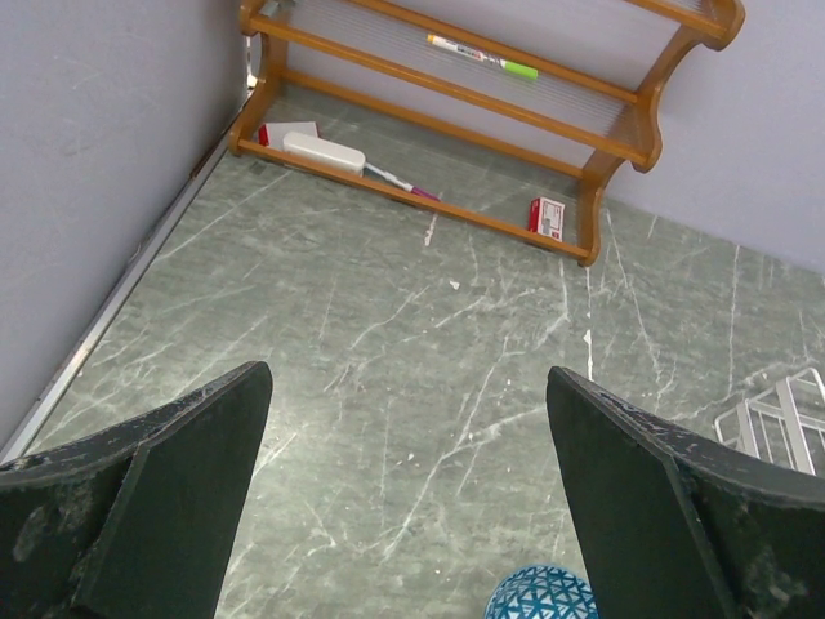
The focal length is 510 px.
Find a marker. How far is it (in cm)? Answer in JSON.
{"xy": [440, 41], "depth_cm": 61.3}
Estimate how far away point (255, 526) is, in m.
0.416
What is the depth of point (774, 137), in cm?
67.6
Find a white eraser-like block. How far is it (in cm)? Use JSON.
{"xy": [337, 155], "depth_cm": 63.0}
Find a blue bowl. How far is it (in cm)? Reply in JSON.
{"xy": [545, 592], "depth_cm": 40.2}
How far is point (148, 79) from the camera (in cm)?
47.1
